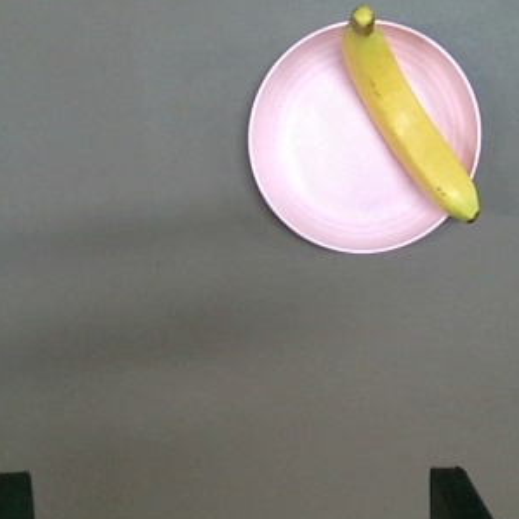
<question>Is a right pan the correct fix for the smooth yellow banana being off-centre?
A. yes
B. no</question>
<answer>A. yes</answer>
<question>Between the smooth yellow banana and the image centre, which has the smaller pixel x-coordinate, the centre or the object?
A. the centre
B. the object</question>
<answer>A. the centre</answer>
